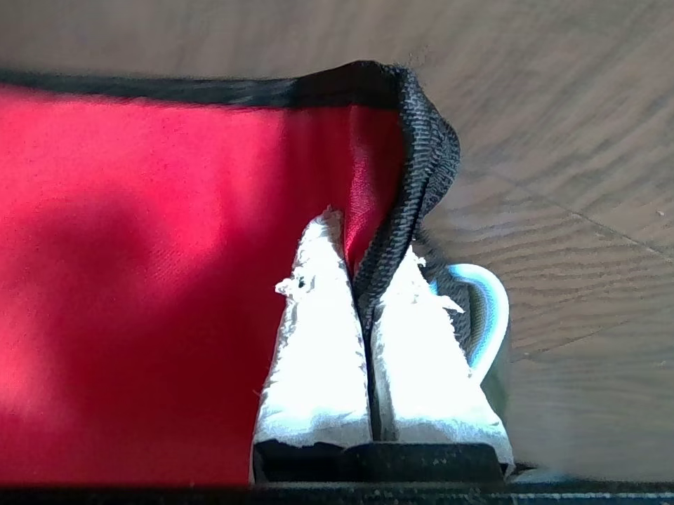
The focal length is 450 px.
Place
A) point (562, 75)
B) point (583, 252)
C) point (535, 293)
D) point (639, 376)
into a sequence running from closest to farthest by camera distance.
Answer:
point (562, 75) → point (583, 252) → point (535, 293) → point (639, 376)

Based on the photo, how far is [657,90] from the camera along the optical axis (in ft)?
0.451

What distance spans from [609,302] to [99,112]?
26.6 cm

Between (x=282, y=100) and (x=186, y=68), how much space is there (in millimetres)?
43

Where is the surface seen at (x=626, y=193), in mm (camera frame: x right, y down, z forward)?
(107, -22, 171)

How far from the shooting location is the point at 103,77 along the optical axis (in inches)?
7.79

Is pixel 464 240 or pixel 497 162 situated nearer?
pixel 497 162

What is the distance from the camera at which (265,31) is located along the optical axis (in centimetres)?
15.7

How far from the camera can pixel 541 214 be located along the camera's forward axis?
0.192 meters

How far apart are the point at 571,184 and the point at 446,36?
0.250 ft

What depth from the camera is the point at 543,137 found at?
0.533 ft

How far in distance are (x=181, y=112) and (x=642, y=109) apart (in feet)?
0.571

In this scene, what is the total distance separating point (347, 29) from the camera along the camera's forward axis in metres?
0.149

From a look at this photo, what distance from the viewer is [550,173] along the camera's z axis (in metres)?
0.174

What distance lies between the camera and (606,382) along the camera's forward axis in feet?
0.987

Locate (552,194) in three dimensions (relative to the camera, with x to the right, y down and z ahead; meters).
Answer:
(0.085, -0.023, 0.182)

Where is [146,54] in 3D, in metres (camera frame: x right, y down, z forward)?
(-0.078, -0.081, 0.180)

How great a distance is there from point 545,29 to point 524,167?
0.055 meters

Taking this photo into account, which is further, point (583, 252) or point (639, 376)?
point (639, 376)

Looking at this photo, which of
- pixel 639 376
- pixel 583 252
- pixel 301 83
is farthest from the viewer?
pixel 639 376

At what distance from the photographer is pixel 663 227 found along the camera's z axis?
17.9 centimetres

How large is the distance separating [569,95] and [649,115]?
2.4 centimetres
